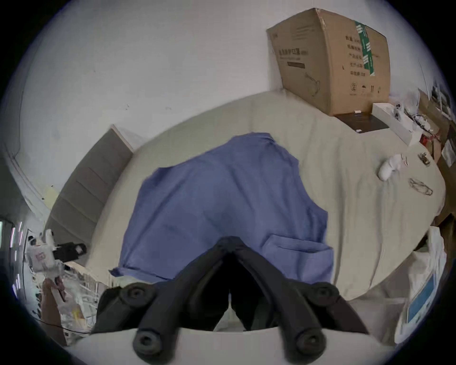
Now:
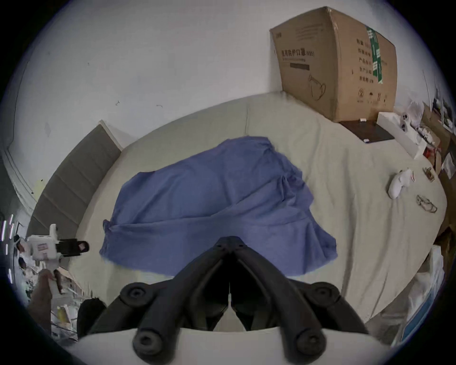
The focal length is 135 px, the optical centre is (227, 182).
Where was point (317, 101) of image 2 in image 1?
[313, 97]
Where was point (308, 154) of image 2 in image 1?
[305, 146]
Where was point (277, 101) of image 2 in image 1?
[277, 98]
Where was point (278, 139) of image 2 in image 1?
[279, 134]
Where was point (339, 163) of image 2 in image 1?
[331, 152]
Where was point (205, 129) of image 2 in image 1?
[213, 128]
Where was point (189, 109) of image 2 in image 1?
[195, 110]
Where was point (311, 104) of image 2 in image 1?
[309, 100]
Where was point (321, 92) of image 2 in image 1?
[317, 89]
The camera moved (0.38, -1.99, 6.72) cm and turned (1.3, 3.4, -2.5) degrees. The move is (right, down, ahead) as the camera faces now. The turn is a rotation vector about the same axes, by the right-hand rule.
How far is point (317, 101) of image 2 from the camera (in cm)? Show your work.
Same point in image 1: (313, 97)
Lens distortion: too large to triangulate
Depth ≈ 46.9 cm
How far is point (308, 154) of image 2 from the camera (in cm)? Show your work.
Same point in image 1: (305, 146)
Lens distortion: too large to triangulate
Depth ≈ 33.0 cm
